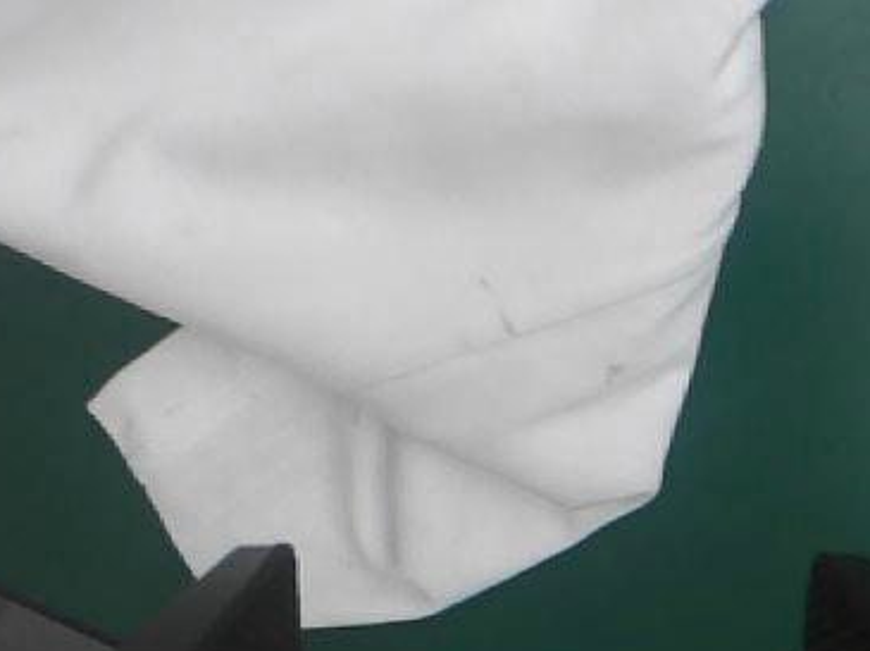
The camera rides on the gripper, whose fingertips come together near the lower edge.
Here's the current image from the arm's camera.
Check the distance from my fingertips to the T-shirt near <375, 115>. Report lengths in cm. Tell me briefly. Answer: About 10.9 cm.
